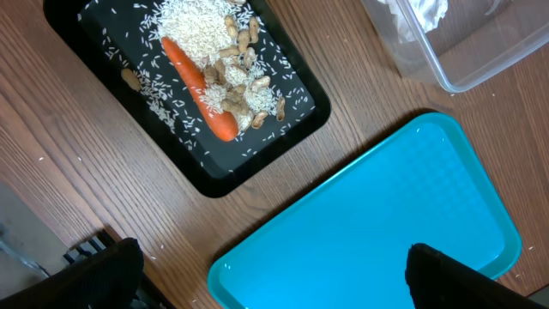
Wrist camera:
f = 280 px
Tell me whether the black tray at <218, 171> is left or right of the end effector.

left

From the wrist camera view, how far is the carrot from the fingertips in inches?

9.7

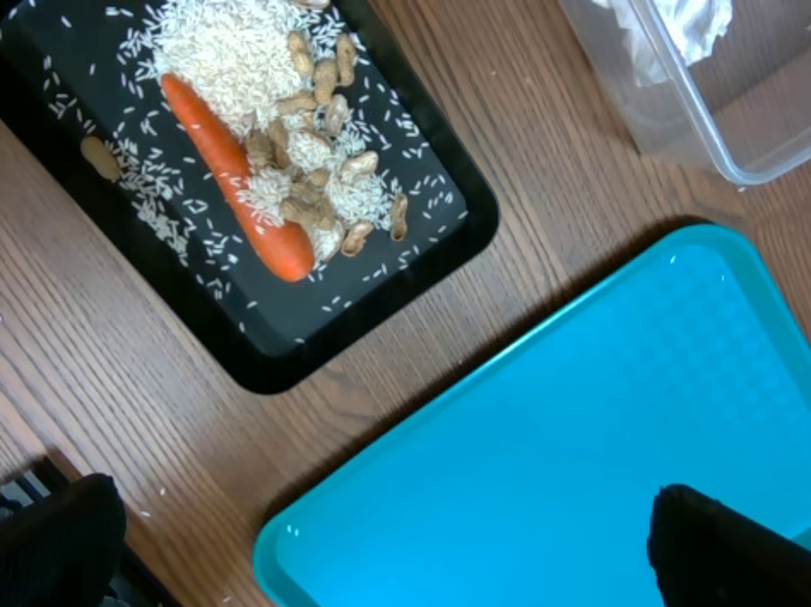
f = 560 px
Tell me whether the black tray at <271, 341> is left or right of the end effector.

left

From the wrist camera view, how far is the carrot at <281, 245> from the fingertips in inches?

9.7

